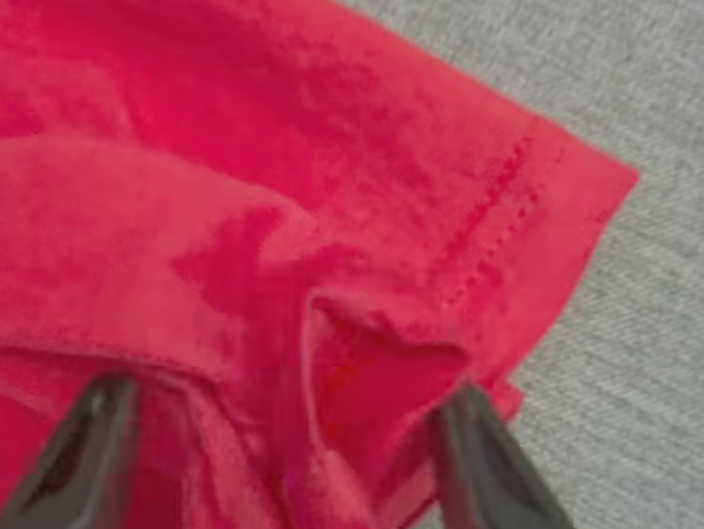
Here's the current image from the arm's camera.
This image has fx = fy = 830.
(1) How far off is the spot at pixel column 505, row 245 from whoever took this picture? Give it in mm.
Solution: About 118 millimeters
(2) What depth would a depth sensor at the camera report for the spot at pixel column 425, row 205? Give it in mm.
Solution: About 119 millimeters
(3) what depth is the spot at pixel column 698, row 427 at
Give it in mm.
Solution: About 124 millimeters
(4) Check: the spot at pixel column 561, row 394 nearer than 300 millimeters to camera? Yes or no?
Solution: Yes
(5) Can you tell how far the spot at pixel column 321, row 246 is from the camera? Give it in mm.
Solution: About 113 millimeters
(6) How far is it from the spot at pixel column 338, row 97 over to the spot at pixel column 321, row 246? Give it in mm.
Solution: About 22 millimeters
